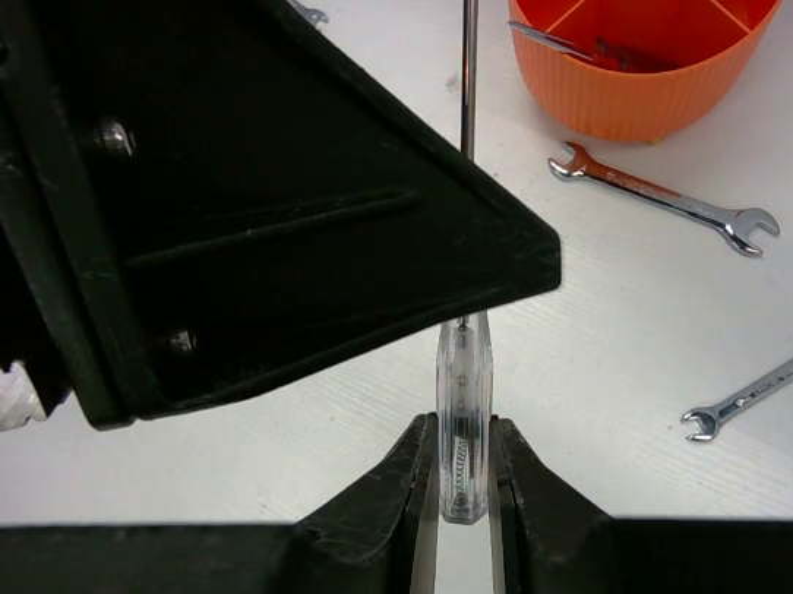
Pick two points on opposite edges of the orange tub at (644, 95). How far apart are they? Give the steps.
Actual span ≈ 12.3 cm
Edges: (520, 71), (742, 71)
Span in the image = 742 − 520 = 222 px
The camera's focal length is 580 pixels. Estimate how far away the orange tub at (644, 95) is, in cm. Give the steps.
Depth = focal length × actual span / span in the image = 580 × 12.3 / 222 = 32.1 cm
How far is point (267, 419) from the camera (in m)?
0.387
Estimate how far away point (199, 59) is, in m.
0.083
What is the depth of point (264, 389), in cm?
9.3
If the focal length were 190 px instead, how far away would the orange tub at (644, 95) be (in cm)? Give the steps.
Depth = focal length × actual span / span in the image = 190 × 12.3 / 222 = 10.5 cm
